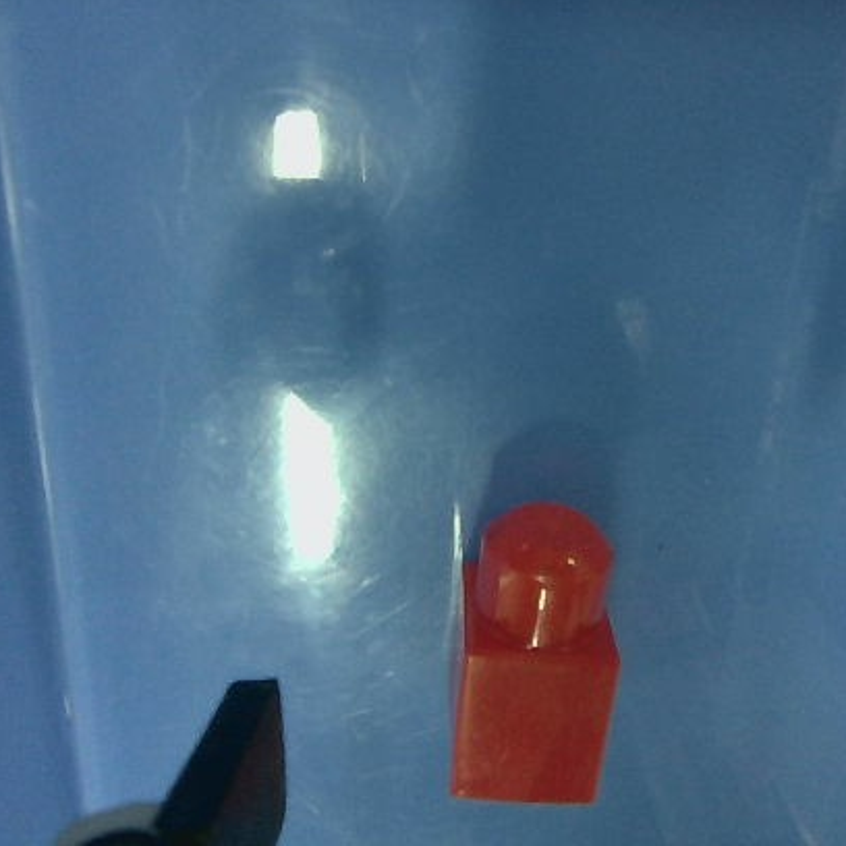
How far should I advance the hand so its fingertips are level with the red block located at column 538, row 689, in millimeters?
27 millimeters
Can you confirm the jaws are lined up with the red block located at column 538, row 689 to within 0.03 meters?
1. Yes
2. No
1
